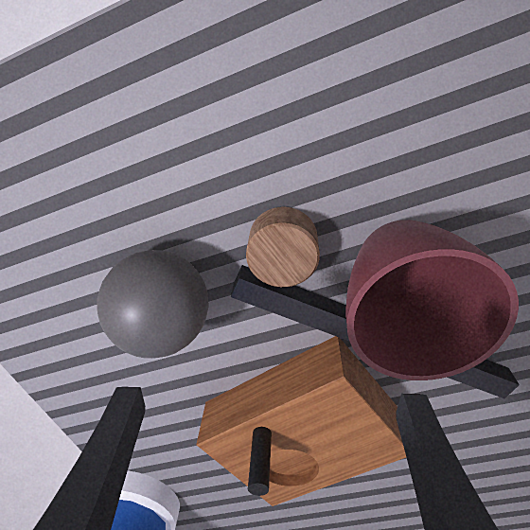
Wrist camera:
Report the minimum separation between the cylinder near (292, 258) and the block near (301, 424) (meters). About 0.058 meters
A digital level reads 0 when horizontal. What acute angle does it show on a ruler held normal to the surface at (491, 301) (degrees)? About 8 deg
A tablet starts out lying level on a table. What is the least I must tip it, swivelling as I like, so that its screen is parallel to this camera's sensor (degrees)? About 31 deg
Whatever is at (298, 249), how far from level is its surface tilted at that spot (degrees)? About 0 deg
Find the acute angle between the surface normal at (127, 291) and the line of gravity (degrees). About 49 deg
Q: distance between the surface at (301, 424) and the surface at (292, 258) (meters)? About 0.110 meters
